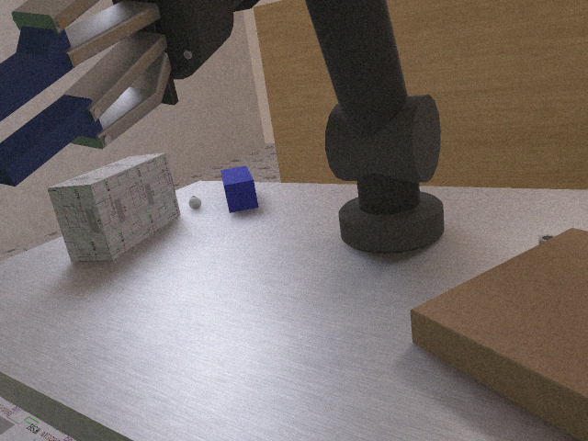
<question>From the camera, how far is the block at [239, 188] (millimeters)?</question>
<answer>675 mm</answer>
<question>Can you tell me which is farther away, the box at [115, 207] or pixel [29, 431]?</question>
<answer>pixel [29, 431]</answer>
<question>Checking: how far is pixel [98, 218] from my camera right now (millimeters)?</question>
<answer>545 mm</answer>
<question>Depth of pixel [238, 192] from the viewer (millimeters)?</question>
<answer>677 mm</answer>
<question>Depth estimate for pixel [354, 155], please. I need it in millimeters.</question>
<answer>461 mm</answer>
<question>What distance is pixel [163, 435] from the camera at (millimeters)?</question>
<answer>276 mm</answer>
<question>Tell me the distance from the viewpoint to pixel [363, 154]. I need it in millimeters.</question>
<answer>455 mm</answer>
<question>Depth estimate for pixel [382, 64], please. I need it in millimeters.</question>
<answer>404 mm</answer>
